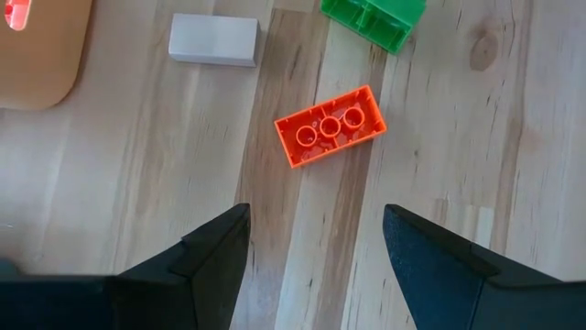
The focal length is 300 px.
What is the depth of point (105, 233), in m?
0.210
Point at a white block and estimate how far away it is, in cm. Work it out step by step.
Location: (212, 39)
Endpoints: (170, 36), (256, 43)
Span in pixels = sqrt((256 - 170)**2 + (43 - 36)**2) = 86 px
True span ~ 6.1 cm
Depth = focal length * true span / span in pixels = 300 * 6.1 / 86 = 21.3 cm
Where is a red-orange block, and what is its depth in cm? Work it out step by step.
Location: (342, 122)
Endpoints: (282, 145), (378, 108)
Span in pixels = sqrt((378 - 282)**2 + (145 - 108)**2) = 103 px
True span ~ 6.4 cm
Depth = focal length * true span / span in pixels = 300 * 6.4 / 103 = 18.6 cm
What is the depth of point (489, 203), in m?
0.196
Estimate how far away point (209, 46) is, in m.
0.202
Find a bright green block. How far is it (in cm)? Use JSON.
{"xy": [367, 18], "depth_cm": 20.0}
